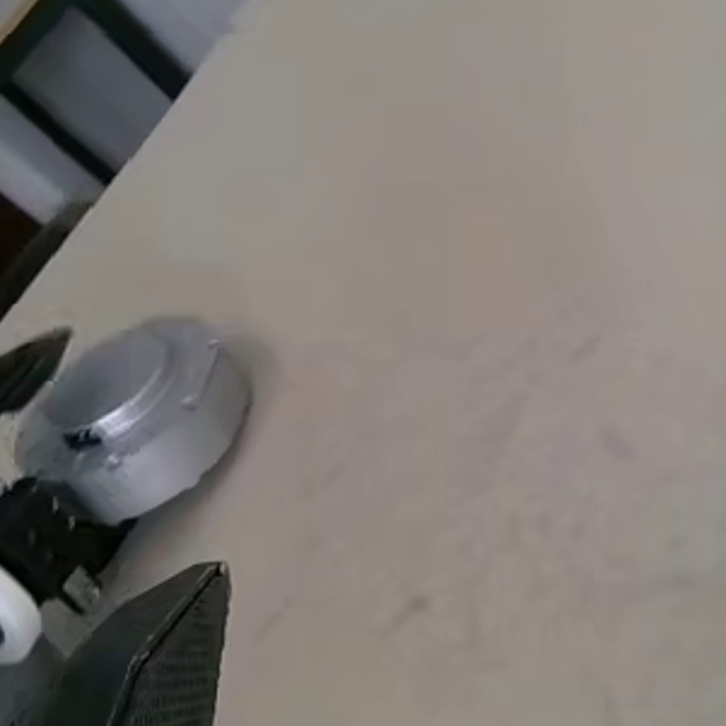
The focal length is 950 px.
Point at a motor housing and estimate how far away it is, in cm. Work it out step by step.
Location: (131, 418)
Opposite edges: (62, 486), (225, 343)
Apparent size = √((225 − 62)² + (486 − 343)²) = 217 px
Real size ≈ 8.4 cm
Distance from the camera = focal length × real size ÷ apparent size = 950 × 8.4 ÷ 217 = 36.8 cm
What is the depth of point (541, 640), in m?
0.237
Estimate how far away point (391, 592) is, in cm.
27.8
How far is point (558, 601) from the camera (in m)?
0.240
